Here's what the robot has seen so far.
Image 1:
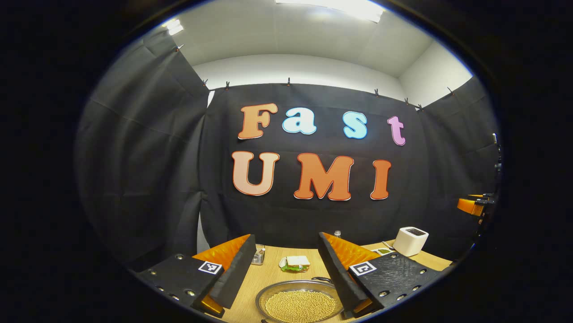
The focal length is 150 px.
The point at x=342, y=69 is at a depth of 111.5cm.
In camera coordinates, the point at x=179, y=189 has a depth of 68.7cm.
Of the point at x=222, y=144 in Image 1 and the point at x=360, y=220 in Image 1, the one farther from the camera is the point at x=222, y=144 in Image 1.
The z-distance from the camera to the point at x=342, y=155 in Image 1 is 82.2cm.
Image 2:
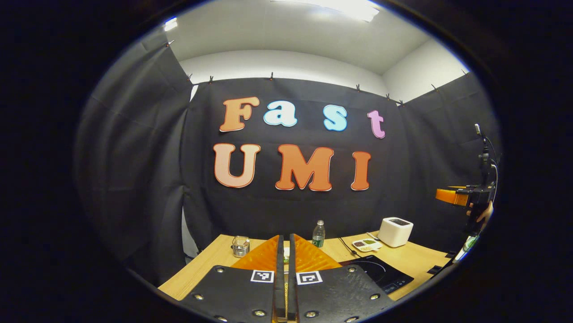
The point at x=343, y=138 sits 87.6cm from the camera.
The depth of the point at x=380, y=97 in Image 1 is 86.1cm.
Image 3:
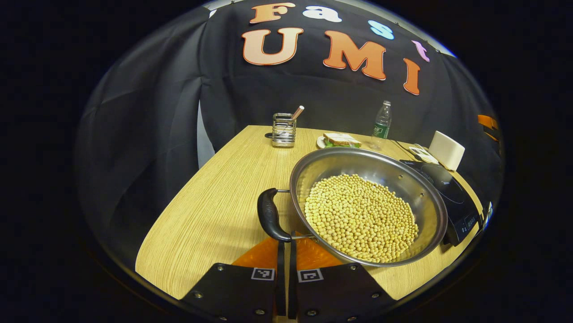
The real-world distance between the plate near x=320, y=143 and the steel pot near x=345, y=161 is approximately 19.9cm.
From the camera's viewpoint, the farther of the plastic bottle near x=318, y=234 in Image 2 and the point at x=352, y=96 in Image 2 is the point at x=352, y=96 in Image 2.
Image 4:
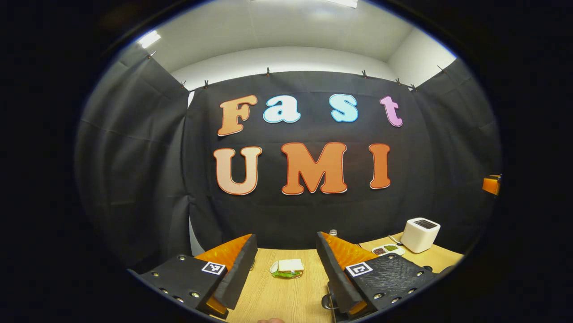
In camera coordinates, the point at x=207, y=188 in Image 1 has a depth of 84.9cm.
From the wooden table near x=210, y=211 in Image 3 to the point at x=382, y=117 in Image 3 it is 60.5cm.
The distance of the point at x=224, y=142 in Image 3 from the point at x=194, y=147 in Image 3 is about 18.5cm.
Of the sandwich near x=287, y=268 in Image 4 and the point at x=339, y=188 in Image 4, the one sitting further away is the point at x=339, y=188 in Image 4.
